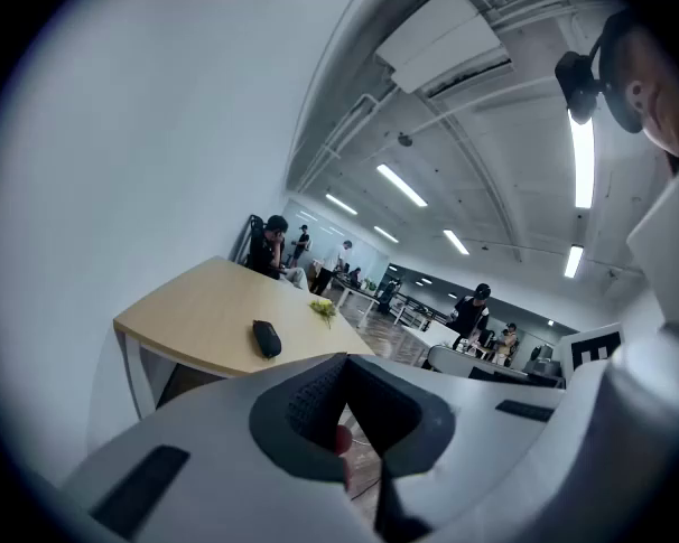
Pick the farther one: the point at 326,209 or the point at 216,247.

The point at 326,209.

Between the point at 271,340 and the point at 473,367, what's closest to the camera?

The point at 473,367.

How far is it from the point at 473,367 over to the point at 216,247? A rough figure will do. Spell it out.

One hundred forty-three centimetres.

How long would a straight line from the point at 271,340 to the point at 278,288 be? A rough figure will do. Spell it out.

Seventy centimetres.

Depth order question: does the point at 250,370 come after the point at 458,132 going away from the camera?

No.

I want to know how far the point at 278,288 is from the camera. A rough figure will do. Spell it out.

One hundred fifteen centimetres.

